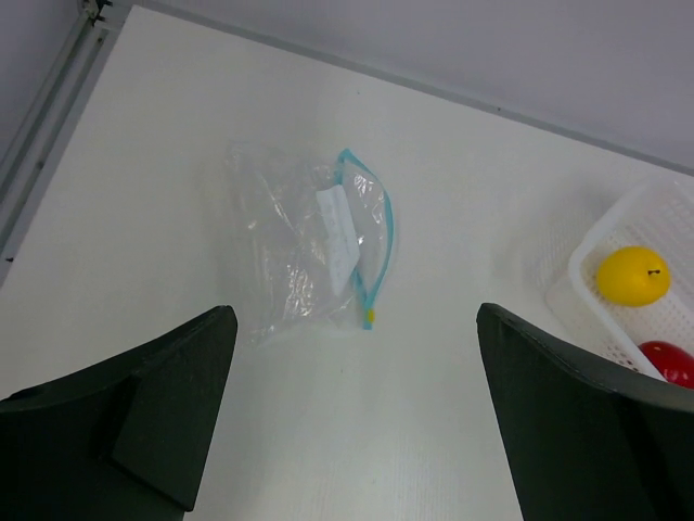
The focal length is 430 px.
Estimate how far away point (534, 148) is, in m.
0.661
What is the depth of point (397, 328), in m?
0.500
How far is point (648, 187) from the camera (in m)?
0.548
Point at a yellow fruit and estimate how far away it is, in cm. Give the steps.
Pixel: (632, 279)
Endpoints: (633, 246), (633, 306)
Size in pixels = 306 − 246 = 60 px
Actual size ≈ 7.7 cm
Distance = focal length × actual size ÷ size in pixels = 430 × 7.7 ÷ 60 = 55.2 cm
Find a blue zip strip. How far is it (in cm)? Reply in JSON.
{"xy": [364, 295], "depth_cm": 50.3}
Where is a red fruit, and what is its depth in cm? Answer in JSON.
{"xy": [670, 360], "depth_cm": 48.9}
